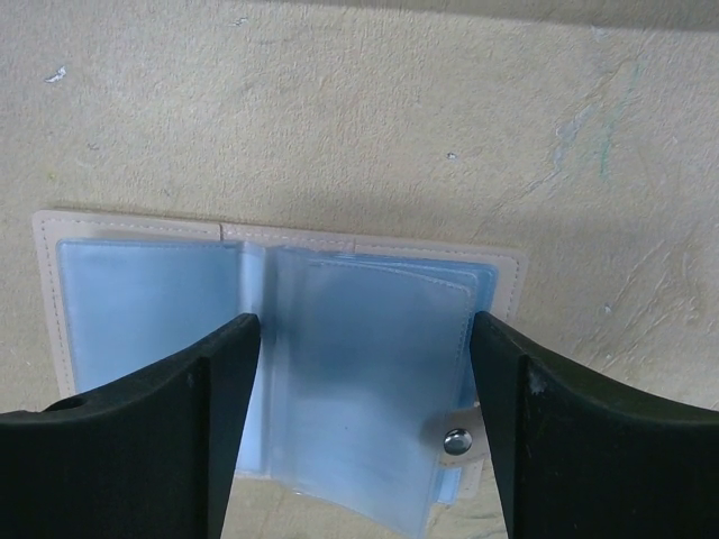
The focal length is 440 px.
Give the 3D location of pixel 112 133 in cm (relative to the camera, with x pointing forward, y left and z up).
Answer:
(13.1, 7.6, 4.3)

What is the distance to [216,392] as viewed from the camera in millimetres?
106

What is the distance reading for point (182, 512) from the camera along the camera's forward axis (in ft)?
0.290

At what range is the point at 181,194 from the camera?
0.452 ft

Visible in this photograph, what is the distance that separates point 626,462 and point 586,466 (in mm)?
12

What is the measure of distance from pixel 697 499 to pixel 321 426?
0.447 feet

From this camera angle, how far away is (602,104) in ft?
0.431

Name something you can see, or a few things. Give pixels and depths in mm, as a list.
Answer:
- small metal snap (456, 441): 173 mm

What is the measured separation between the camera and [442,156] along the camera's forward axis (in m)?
0.136

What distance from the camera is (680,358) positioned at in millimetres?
164

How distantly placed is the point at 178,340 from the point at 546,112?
14.3 centimetres

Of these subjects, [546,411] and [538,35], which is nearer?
[546,411]

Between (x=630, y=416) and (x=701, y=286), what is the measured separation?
0.400ft

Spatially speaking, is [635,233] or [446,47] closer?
[446,47]

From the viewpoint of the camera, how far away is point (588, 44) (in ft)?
0.412

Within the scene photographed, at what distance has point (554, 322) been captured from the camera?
0.157 metres

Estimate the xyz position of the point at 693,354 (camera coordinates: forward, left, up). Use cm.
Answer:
(16.4, -12.3, -3.0)

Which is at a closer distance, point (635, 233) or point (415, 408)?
point (635, 233)
